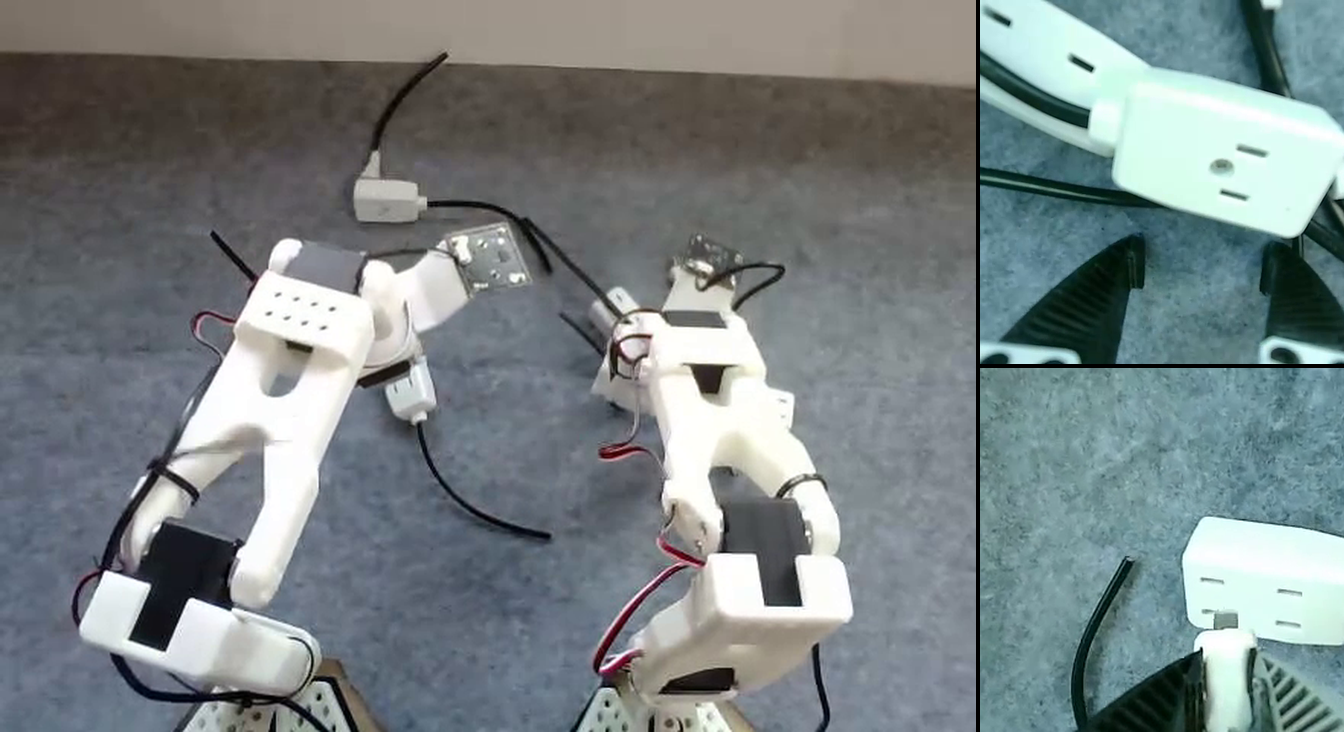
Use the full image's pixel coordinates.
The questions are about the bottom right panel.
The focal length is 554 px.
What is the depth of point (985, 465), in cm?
19.0
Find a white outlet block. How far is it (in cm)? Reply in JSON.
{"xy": [1273, 584], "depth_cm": 14.2}
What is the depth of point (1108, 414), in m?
0.175
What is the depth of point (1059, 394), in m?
0.177
